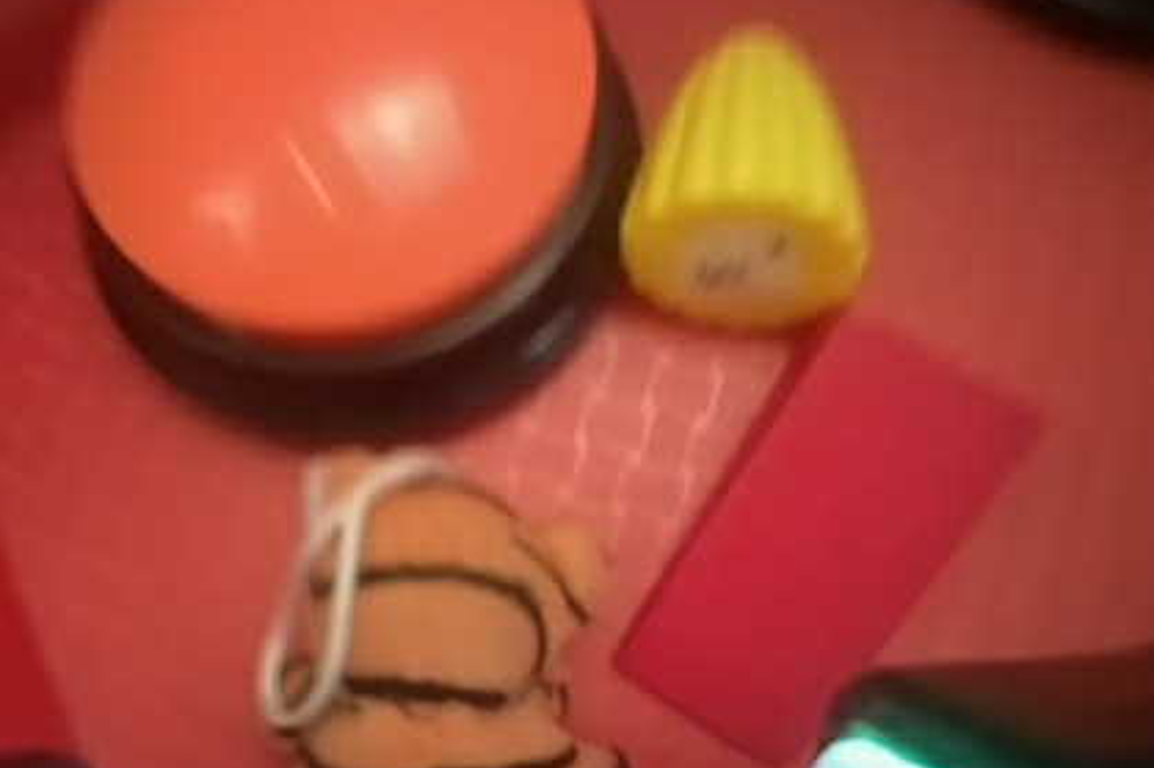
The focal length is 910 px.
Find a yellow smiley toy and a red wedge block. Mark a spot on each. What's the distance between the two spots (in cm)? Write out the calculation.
Yellow smiley toy: pixel (746, 180), depth: about 11.4 cm
Red wedge block: pixel (837, 534), depth: about 12.2 cm
Difference across the image: about 4.7 cm
Depth difference = 12.2 - 11.4 = 0.8 cm
Distance = sqrt(difference across the image^2 + depth difference^2) = sqrt(4.7^2 + 0.8^2) = 4.8 cm
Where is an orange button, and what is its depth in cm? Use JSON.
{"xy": [338, 103], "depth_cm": 11.1}
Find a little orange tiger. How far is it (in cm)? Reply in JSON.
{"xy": [451, 733], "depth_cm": 10.6}
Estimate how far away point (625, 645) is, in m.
0.13
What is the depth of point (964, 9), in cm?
14.8
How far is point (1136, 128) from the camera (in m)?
0.14
